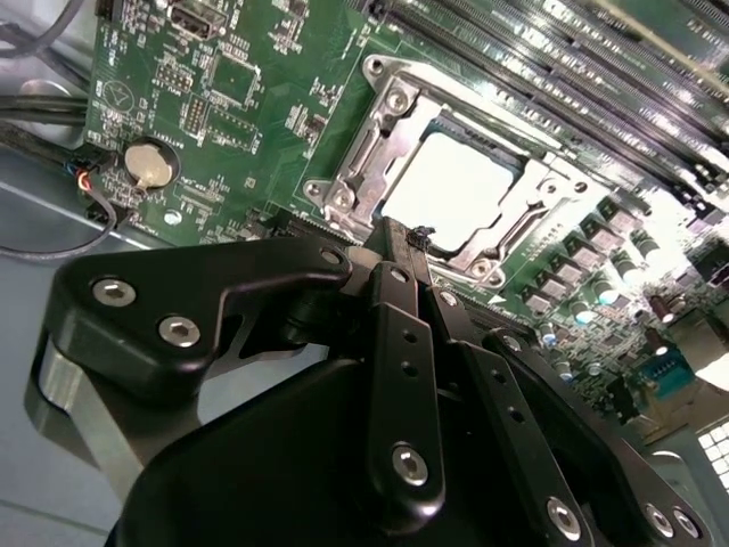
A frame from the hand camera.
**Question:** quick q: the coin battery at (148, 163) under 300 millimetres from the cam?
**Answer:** Yes

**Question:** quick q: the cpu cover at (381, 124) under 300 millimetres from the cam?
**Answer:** Yes

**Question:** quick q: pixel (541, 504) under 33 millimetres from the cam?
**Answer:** No

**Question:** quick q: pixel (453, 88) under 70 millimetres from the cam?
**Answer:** No

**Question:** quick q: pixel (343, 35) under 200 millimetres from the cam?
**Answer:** Yes

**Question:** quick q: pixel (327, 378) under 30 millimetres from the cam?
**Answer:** No

